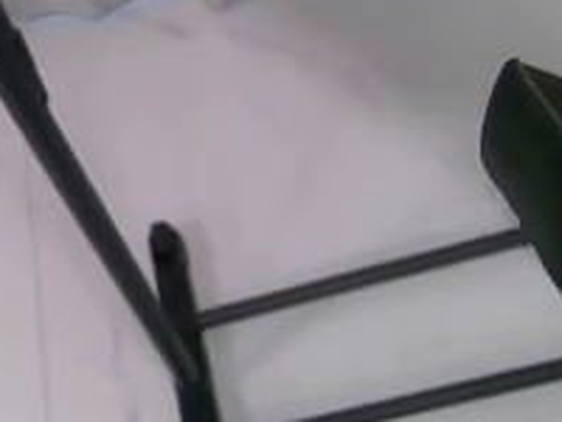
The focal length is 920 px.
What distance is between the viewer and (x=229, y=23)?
123.2cm

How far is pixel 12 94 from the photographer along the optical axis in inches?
21.73

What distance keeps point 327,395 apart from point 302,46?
18.27 inches

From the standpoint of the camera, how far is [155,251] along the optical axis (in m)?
1.005

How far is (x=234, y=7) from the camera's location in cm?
124.8

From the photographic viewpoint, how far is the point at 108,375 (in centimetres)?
97.0

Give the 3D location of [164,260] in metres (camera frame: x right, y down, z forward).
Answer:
(-0.131, 0.055, 1.011)

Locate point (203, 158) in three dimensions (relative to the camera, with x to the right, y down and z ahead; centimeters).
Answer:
(-9.6, -6.2, 110.8)

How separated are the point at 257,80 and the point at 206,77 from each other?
0.068 metres

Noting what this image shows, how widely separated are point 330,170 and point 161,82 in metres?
0.267

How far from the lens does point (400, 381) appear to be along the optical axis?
3.049 ft

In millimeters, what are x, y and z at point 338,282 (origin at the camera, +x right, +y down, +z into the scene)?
(52, 73, 984)

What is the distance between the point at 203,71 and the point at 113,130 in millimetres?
142

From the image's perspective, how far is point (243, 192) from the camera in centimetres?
107.4

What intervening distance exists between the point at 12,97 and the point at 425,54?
69.1 cm

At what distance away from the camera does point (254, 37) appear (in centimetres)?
121.1

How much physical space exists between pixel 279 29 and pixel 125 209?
32.6cm

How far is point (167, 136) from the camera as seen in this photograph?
3.727 feet
